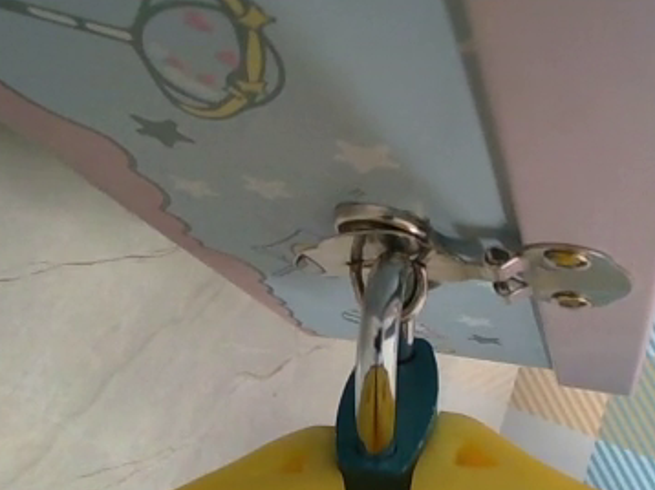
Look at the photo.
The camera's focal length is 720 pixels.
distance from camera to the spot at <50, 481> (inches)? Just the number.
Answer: 5.8
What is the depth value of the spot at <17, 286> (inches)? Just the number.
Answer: 5.0
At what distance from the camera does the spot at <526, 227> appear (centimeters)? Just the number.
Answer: 7.7
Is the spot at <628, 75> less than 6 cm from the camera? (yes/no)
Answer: Yes.
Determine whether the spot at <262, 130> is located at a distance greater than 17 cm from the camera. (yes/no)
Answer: No.
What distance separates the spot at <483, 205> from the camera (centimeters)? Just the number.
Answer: 7.5
